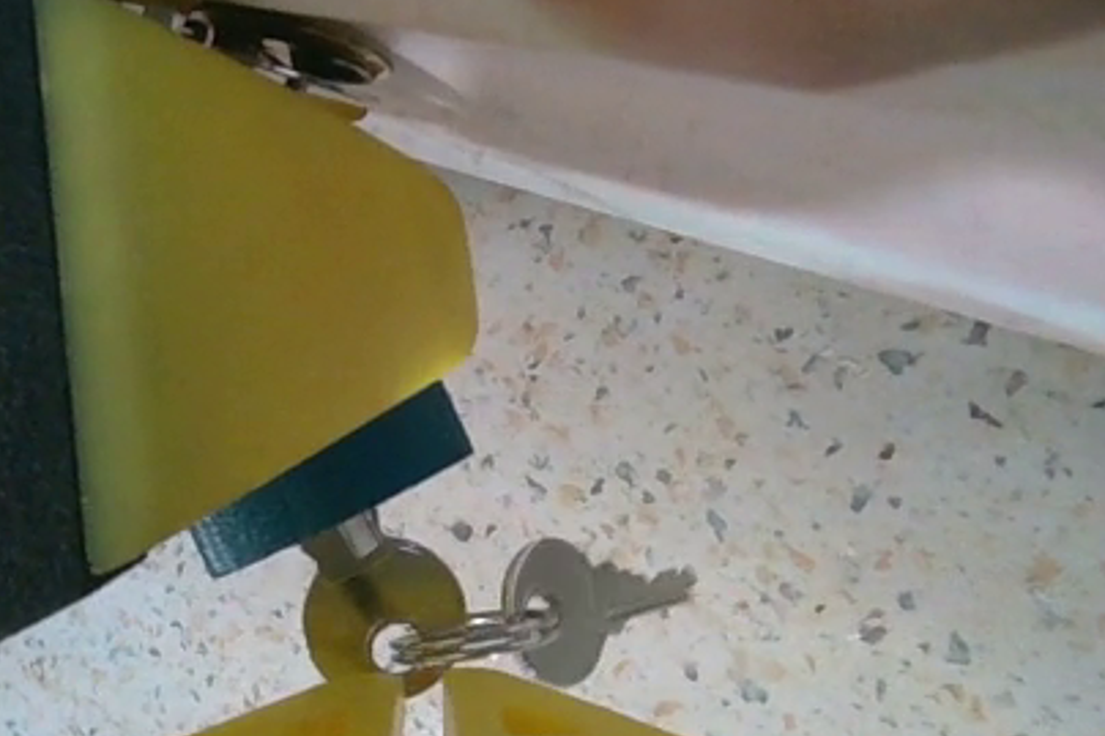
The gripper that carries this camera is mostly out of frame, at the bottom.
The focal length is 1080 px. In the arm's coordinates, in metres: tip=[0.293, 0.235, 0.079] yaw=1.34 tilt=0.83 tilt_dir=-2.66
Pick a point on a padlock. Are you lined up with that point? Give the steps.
Padlock: pixel (337, 482)
Spot straight below the gripper: (706, 622)
Offset right in the picture ≈ -0.003 m
Offset up in the picture ≈ 0.021 m
Picture right, in the arm's axes = (cos(yaw), sin(yaw)) = (cos(1.34), sin(1.34)) = (0.229, 0.973)
Picture up, in the arm's axes = (-sin(yaw), cos(yaw)) = (-0.973, 0.229)
Move = offset right · picture right + offset up · picture up = -0.003 · (0.229, 0.973) + 0.021 · (-0.973, 0.229) = (-0.021, 0.002) m
Target = tip + move = (0.293, 0.235) + (-0.021, 0.002) = (0.272, 0.237) m
Length of the move = √((-0.021)² + 0.002²) = 0.021 m
Lined up (within 0.02 m)? 0.021 ≥ 0.02, so no
